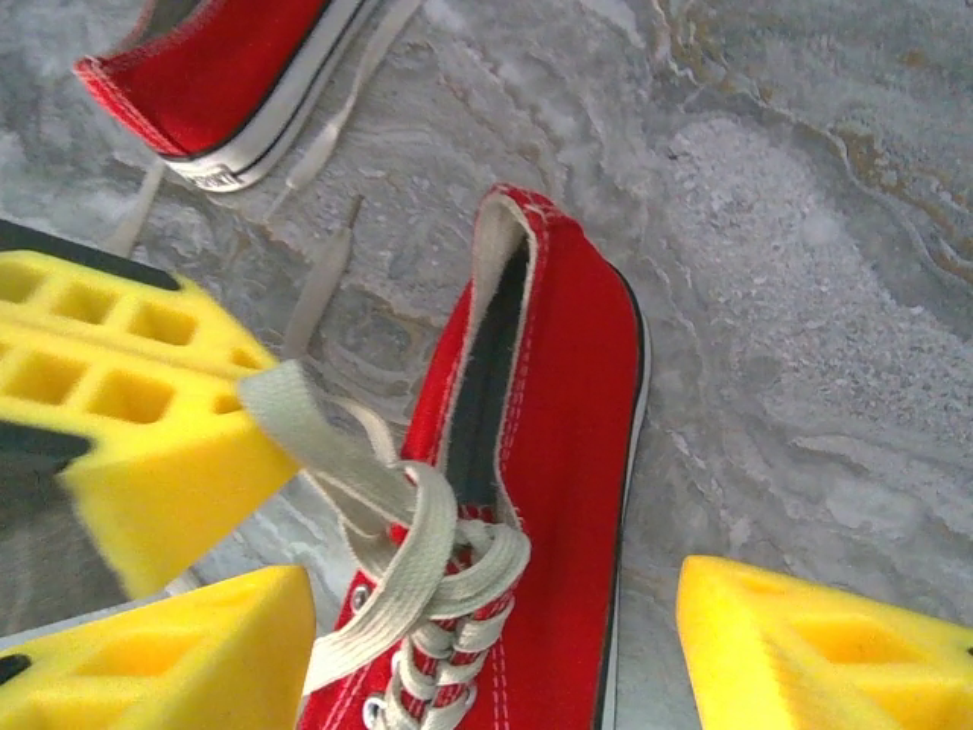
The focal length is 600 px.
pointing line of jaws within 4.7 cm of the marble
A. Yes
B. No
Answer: B
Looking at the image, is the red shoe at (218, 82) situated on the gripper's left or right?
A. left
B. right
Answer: A
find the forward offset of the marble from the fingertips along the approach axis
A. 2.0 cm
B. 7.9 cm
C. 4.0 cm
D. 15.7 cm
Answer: D
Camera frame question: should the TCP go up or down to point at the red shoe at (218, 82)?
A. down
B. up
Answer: B
